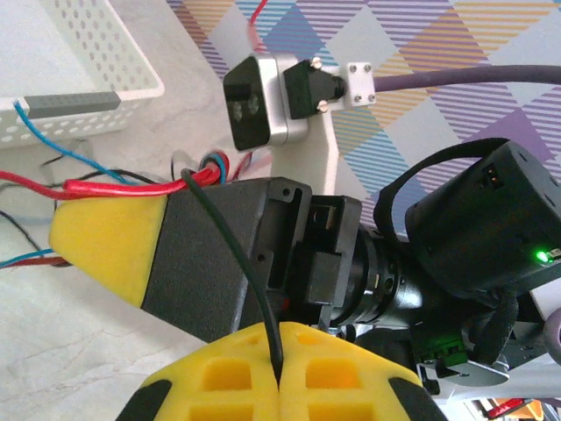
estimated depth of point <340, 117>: 616 mm.
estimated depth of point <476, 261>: 151 mm.
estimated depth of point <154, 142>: 436 mm.
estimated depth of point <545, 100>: 473 mm.
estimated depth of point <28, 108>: 252 mm.
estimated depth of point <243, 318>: 115 mm.
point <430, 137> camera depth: 559 mm.
